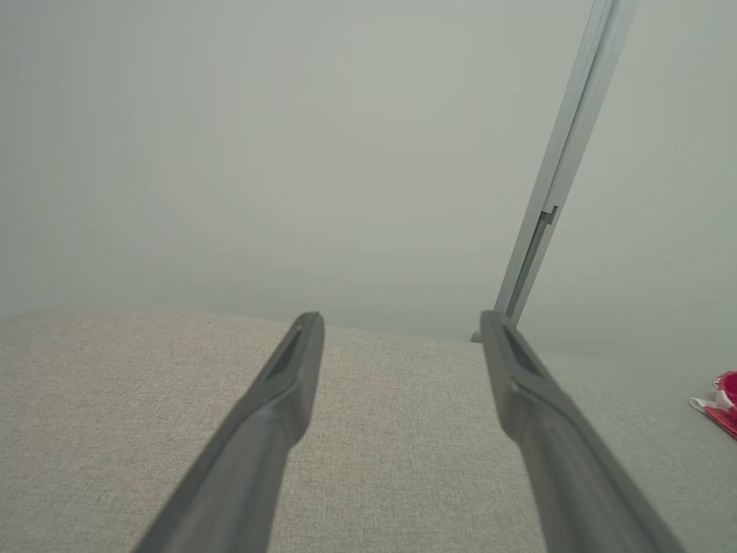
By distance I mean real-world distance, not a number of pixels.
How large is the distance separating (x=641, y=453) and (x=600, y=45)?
1.926 ft

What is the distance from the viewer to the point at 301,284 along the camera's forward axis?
709 millimetres

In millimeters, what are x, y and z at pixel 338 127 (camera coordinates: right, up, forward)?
(-45, 224, 604)

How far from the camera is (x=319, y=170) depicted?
2.067ft

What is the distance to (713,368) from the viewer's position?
820 mm

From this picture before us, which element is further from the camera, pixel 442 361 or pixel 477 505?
pixel 442 361

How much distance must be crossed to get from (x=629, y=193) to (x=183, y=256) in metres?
0.773

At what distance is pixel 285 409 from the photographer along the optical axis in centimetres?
8.0

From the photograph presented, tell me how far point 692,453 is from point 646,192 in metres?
0.505

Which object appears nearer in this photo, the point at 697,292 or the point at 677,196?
the point at 677,196

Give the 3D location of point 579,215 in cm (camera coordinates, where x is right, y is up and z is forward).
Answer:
(37.9, 10.9, 68.2)

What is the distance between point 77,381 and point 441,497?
0.290m

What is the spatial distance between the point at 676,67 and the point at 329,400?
2.390ft

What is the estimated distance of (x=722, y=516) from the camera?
0.266m

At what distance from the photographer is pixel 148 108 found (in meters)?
0.581

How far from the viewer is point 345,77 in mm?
576

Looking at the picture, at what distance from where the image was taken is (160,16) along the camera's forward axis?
534 mm

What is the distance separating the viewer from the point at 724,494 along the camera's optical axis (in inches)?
11.25

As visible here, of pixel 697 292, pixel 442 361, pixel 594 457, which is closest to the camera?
pixel 594 457

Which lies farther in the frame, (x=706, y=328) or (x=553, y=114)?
(x=706, y=328)

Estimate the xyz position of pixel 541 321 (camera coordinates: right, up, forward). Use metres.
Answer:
(0.347, -0.091, 0.775)

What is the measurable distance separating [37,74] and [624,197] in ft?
3.011

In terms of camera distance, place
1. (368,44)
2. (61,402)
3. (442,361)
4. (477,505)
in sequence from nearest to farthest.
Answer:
(477,505) → (61,402) → (442,361) → (368,44)
